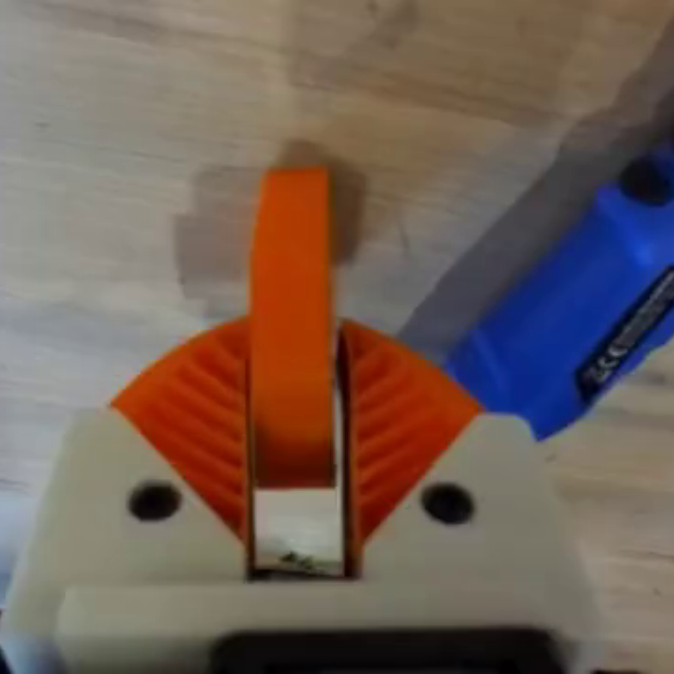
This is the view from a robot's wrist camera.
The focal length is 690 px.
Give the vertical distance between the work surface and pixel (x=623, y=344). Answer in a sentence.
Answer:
Its height is 4.5 cm.
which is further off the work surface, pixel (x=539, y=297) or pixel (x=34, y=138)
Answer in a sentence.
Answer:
It's pixel (x=539, y=297).
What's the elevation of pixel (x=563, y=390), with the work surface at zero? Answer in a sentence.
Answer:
It's 4.4 cm up.
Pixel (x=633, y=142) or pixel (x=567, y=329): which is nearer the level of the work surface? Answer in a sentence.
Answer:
It's pixel (x=633, y=142).
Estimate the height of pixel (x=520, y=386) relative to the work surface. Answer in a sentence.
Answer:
It's 4.1 cm up.
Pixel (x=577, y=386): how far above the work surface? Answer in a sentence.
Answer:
Its height is 4.5 cm.
